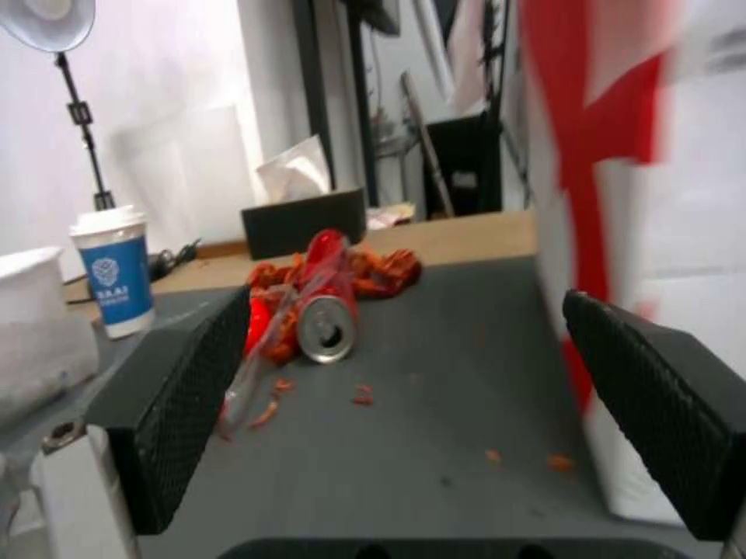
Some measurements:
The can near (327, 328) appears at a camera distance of 37.9 centimeters.
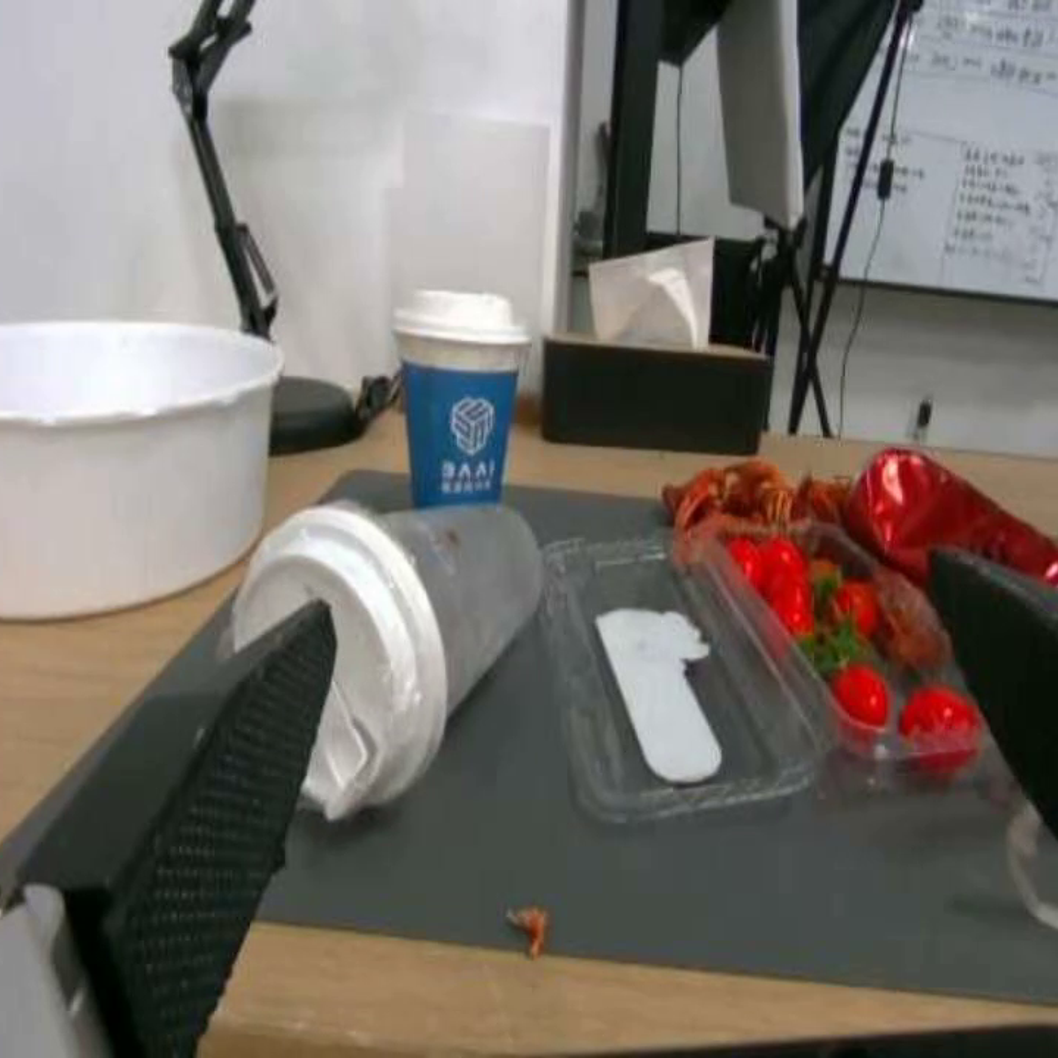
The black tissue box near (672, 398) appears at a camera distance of 71.5 centimeters.
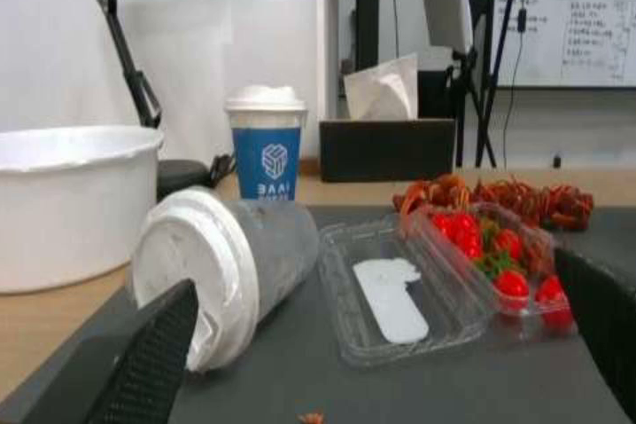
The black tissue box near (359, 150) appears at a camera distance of 71.7 centimeters.
